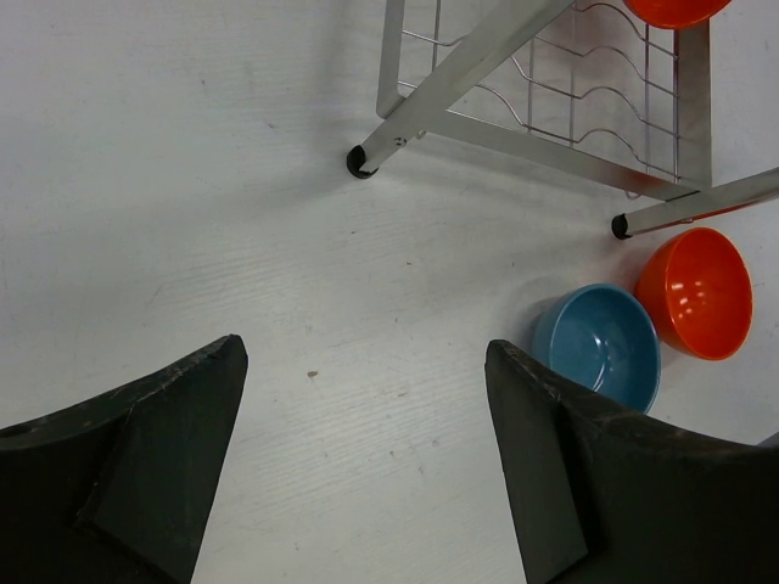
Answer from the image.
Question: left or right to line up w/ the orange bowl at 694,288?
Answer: right

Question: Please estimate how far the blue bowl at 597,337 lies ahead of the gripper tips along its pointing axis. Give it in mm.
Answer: about 149 millimeters

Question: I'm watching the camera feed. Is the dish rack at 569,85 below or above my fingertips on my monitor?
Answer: above

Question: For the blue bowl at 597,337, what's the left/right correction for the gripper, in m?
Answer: 0.188 meters to the right

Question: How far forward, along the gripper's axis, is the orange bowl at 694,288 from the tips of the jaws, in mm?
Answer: about 201 millimeters

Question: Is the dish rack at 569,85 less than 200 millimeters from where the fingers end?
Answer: no

